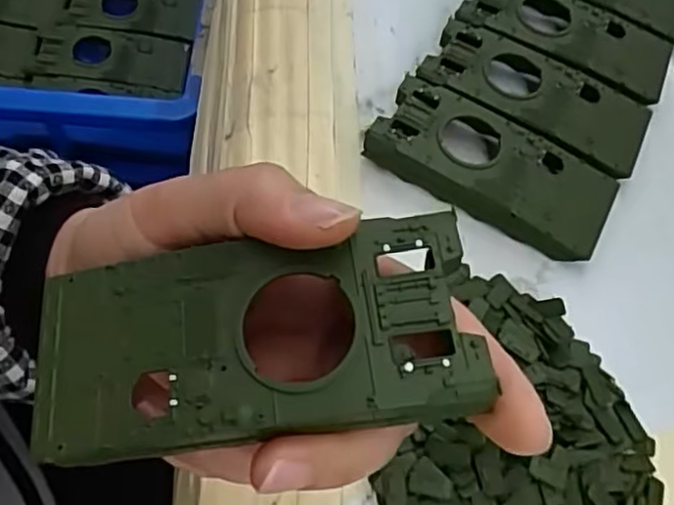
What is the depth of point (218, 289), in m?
0.152
